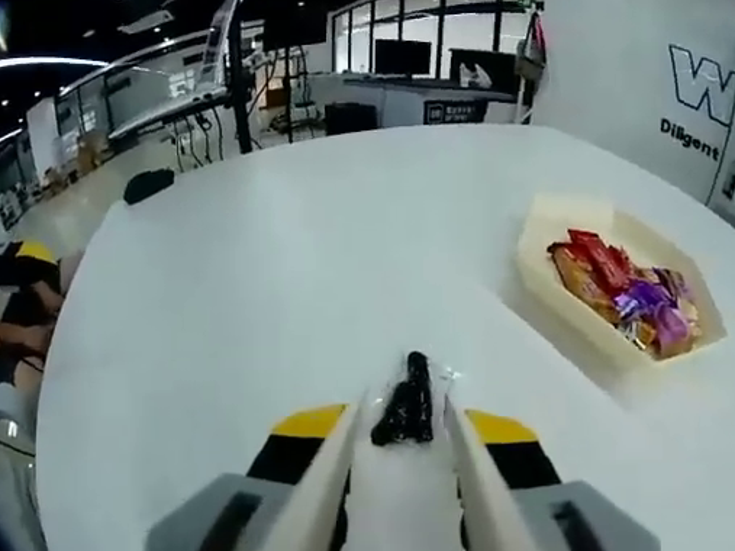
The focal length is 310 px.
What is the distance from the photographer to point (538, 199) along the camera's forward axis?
0.24 m

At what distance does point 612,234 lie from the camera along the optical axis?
0.797 ft

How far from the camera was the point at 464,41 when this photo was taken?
9.459 feet

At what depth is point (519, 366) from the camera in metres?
0.15

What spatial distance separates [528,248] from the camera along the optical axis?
204mm

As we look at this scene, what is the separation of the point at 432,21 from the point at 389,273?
4678 millimetres

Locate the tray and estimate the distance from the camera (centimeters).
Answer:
(566, 306), 15.5 centimeters

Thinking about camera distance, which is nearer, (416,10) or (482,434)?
(482,434)

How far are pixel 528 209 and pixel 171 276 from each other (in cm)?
36.7

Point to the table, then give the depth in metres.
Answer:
[280,268], 0.229 metres

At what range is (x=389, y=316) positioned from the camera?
7.43 inches

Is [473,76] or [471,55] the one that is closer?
[473,76]

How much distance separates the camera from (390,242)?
252mm

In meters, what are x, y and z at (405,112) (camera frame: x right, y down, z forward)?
(0.244, -1.159, 1.937)

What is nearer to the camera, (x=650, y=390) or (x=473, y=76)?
(x=650, y=390)

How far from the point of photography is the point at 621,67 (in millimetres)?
1245

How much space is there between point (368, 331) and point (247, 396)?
8.1 centimetres

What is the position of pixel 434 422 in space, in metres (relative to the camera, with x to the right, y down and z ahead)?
(0.031, 0.073, 0.136)

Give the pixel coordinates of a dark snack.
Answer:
[406, 413]
